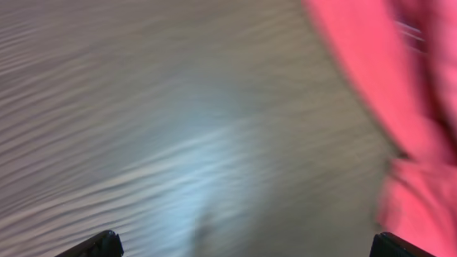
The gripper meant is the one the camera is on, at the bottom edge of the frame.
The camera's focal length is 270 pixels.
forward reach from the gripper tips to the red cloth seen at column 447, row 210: 11.2 cm
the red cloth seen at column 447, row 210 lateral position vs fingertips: Right by 17.0 cm
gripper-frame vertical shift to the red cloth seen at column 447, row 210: Down by 7.0 cm
